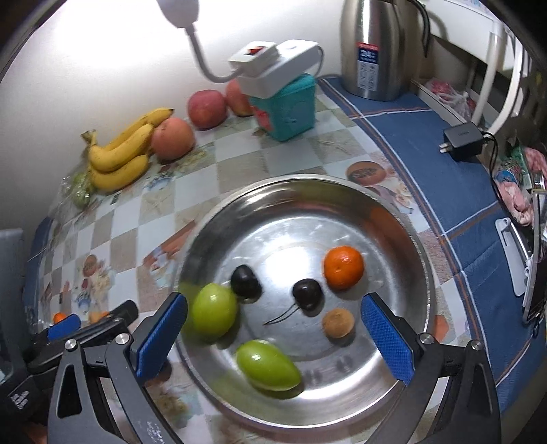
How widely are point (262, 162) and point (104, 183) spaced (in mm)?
308

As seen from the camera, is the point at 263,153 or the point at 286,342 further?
the point at 263,153

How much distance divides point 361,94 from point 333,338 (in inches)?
15.75

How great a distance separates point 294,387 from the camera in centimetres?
14.7

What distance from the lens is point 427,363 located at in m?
0.049

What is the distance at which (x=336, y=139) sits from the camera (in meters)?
0.263

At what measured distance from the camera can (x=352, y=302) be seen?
17.3 cm

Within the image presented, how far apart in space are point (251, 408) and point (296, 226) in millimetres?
178

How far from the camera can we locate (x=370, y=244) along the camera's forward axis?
0.189 metres

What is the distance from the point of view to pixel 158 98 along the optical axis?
0.312 metres

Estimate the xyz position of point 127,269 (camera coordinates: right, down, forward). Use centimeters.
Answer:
(-19.5, 4.7, 23.1)

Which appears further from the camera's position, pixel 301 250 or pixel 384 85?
pixel 384 85

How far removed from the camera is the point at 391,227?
6.69 inches

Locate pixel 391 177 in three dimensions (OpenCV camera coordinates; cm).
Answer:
(14.4, -7.0, 21.9)

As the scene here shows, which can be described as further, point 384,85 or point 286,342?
point 384,85

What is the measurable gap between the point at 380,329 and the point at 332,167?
0.204 m

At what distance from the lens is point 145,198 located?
0.279 m
